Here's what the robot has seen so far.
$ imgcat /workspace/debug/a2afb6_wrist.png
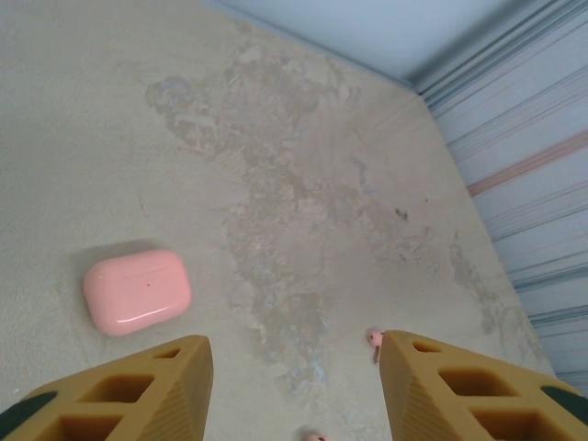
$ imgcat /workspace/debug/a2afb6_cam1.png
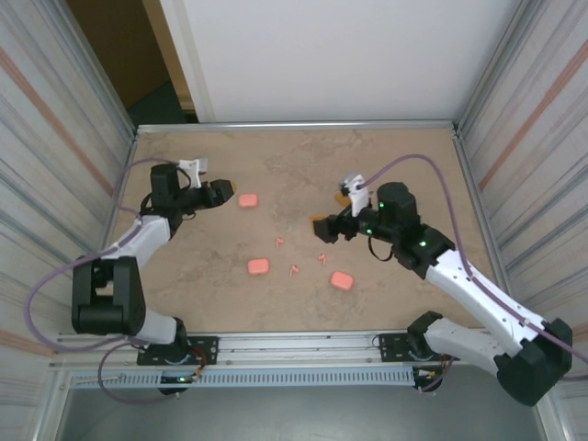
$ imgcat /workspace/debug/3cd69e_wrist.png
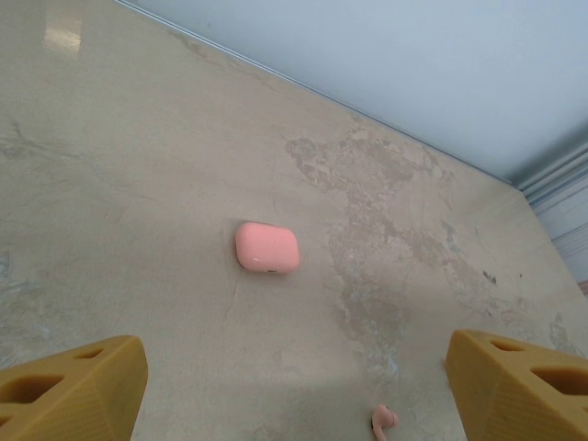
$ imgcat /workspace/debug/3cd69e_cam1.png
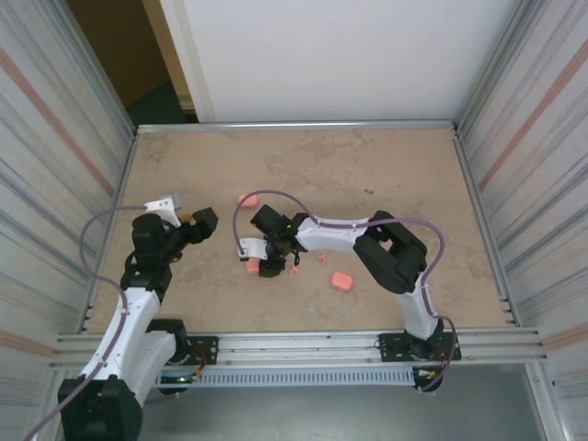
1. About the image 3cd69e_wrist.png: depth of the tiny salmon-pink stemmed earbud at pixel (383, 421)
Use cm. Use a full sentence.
From the lens, the tiny salmon-pink stemmed earbud at pixel (383, 421) is about 28.9 centimetres away.
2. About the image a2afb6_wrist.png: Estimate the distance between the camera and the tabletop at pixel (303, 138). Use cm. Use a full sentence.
The depth at the tabletop at pixel (303, 138) is 42.2 centimetres.
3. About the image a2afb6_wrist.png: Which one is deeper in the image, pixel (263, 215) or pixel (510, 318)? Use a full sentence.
For pixel (510, 318) versus pixel (263, 215), the deeper object is pixel (510, 318).
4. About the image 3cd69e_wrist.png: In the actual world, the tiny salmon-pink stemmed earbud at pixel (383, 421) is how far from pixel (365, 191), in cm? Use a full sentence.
The estimated distance from pixel (365, 191) to the tiny salmon-pink stemmed earbud at pixel (383, 421) is 27.8 centimetres.
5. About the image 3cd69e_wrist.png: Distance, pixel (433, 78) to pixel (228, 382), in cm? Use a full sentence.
The actual distance between pixel (433, 78) and pixel (228, 382) is close to 64.6 centimetres.
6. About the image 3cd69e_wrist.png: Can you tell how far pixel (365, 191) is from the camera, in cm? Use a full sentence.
The depth at pixel (365, 191) is 48.0 centimetres.
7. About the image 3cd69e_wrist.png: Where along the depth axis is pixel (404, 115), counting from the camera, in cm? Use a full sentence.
The estimated depth of pixel (404, 115) from the camera is 73.7 centimetres.
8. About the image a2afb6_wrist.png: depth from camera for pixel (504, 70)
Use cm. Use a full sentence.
Along the camera's viewing axis, pixel (504, 70) is 74.1 centimetres out.
